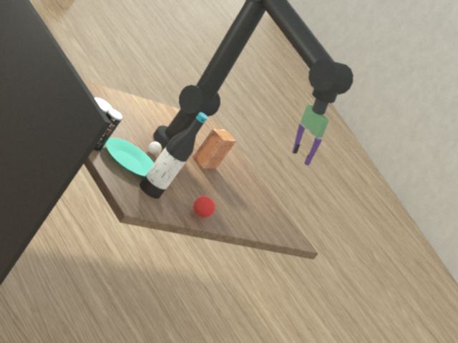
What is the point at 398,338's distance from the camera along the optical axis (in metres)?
5.395

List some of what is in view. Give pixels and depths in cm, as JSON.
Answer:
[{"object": "bottle", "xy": [172, 159], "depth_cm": 339.4}, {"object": "box", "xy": [214, 148], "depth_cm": 384.7}]

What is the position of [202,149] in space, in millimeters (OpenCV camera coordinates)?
(-92, -75, 3873)

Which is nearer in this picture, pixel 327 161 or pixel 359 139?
pixel 327 161

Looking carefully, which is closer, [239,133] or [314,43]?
[314,43]

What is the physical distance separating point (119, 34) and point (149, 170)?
3161 mm

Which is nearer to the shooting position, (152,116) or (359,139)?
(152,116)

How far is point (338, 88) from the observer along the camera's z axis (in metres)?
3.409

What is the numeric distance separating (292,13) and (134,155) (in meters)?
0.671

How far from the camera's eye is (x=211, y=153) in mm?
3854

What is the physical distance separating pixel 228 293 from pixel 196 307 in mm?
291

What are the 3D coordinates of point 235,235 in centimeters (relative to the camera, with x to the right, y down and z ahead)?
(1.9, 20.3, 358.8)

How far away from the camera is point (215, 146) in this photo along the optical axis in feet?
12.617

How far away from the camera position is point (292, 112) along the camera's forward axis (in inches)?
285.37

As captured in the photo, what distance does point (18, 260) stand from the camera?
3.975 meters

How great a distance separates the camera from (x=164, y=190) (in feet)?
11.363

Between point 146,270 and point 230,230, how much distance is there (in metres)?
0.945

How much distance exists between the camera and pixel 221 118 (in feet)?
20.916
